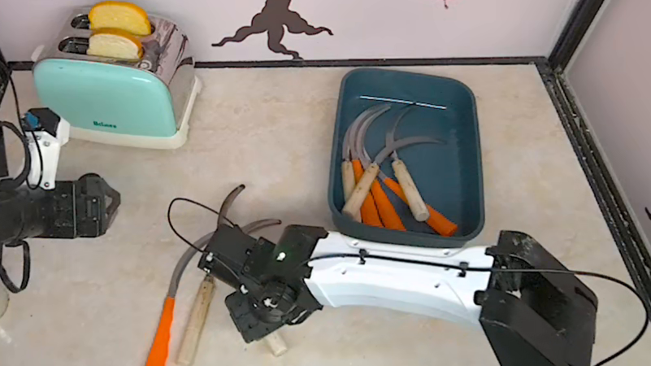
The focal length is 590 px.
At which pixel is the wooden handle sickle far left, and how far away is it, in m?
(349, 163), 1.054 m
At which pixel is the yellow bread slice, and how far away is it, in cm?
(103, 14), 102.8 cm
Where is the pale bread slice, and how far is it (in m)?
(115, 43), 0.993 m
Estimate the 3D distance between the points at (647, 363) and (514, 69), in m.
0.602
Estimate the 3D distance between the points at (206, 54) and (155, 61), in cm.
23.5
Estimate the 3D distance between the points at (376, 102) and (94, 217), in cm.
66.8
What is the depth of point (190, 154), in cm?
109.4
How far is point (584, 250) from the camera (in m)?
0.970
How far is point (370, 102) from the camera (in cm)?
116.1
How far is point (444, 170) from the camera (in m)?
1.043
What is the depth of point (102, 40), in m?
0.993
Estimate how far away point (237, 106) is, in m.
1.163
